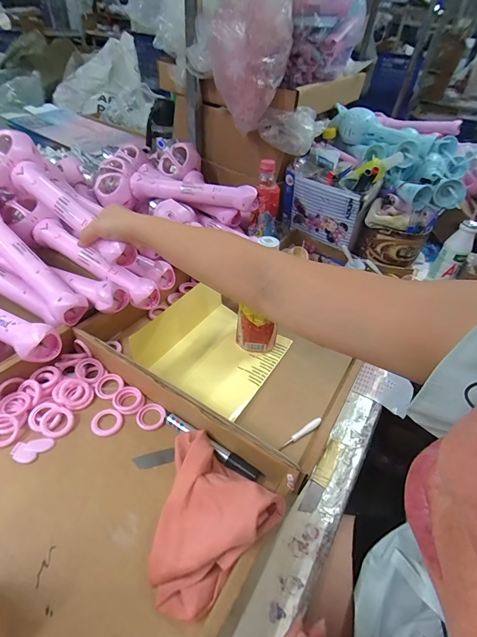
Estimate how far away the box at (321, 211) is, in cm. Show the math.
Opposite edges: (291, 201), (359, 223)
Physical size: about 15.7 cm
Size in pixels = sqrt((359 - 291)^2 + (223 - 201)^2) = 71 px
Focal length: about 320 px
Distance from the camera = focal length * physical size / size in pixels = 320 * 15.7 / 71 = 70.8 cm
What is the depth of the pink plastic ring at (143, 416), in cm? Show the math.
Opposite edges: (135, 416), (166, 416)
Physical size: about 4.1 cm
Size in pixels = 166 - 135 = 31 px
Distance from the camera = focal length * physical size / size in pixels = 320 * 4.1 / 31 = 42.3 cm
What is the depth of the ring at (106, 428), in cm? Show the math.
Opposite edges: (90, 423), (123, 423)
Physical size: about 4.2 cm
Size in pixels = 123 - 90 = 33 px
Distance from the camera = focal length * physical size / size in pixels = 320 * 4.2 / 33 = 40.7 cm
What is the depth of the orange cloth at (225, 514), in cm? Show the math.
Opposite edges: (259, 484), (160, 611)
Physical size: about 15.9 cm
Size in pixels = sqrt((259 - 160)^2 + (611 - 484)^2) = 161 px
Distance from the camera = focal length * physical size / size in pixels = 320 * 15.9 / 161 = 31.6 cm
